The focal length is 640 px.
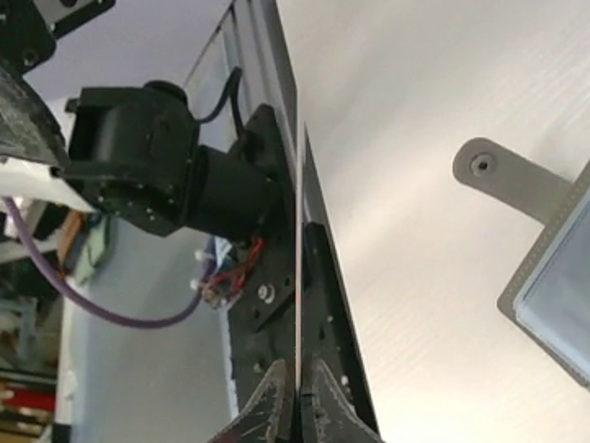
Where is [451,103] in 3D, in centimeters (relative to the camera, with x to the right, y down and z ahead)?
(8.8, -6.5, 36.4)

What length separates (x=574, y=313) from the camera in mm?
243

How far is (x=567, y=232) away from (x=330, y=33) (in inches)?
12.08

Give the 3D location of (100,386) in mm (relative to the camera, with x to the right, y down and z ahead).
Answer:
(-230, 195, 748)

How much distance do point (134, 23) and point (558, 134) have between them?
1.824 ft

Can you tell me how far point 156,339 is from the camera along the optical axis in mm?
639

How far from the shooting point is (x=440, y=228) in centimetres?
34.1

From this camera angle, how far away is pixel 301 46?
21.76 inches

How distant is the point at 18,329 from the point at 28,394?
0.39 m

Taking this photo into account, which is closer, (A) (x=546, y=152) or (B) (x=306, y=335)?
(A) (x=546, y=152)

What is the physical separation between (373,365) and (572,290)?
13.7 cm

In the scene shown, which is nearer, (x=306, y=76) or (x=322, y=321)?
(x=322, y=321)

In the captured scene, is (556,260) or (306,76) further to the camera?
(306,76)

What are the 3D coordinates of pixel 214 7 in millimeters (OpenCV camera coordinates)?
(-87, -233, 729)

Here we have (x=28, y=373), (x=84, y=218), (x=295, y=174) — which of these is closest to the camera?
(x=295, y=174)

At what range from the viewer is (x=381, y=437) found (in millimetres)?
331

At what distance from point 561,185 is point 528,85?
6.4 cm

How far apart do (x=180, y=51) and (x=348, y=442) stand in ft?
2.37

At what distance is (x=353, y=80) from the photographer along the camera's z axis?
0.46m

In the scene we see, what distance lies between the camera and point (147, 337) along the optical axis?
0.66 meters

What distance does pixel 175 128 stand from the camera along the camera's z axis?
435 mm

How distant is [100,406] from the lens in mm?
728

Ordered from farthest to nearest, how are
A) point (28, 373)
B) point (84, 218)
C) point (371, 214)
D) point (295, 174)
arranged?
point (28, 373) > point (84, 218) > point (295, 174) > point (371, 214)
